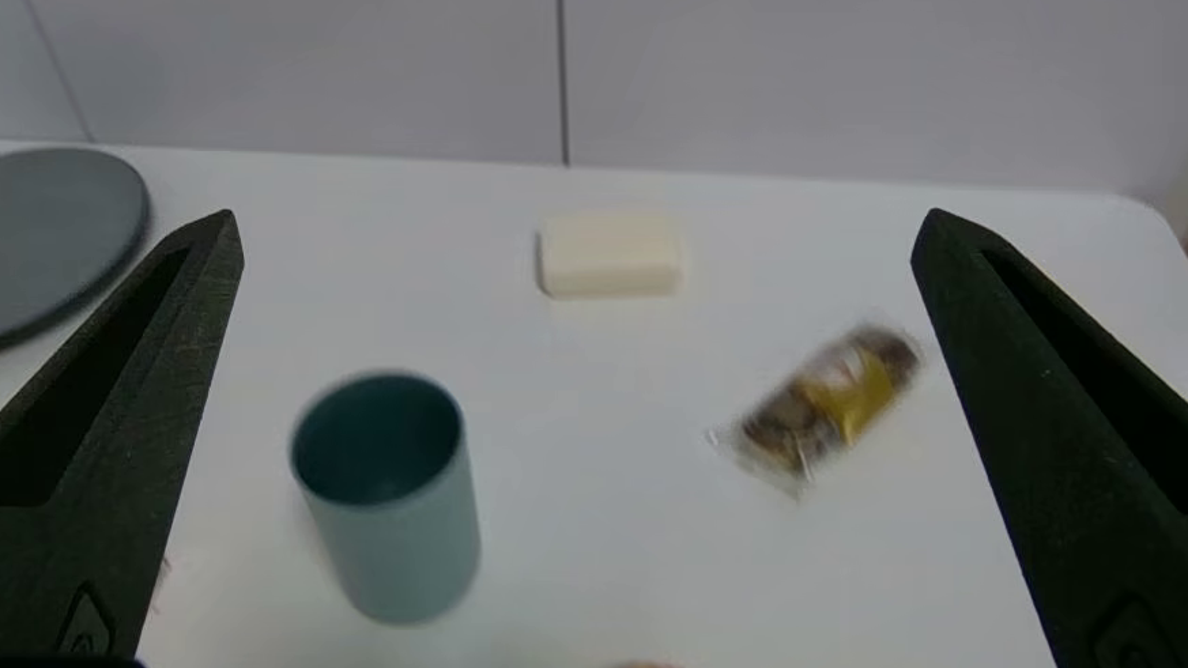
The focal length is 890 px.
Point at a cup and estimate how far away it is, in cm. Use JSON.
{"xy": [378, 438], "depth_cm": 40.2}
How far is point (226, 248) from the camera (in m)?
0.122
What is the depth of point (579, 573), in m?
0.431
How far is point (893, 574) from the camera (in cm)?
41.8
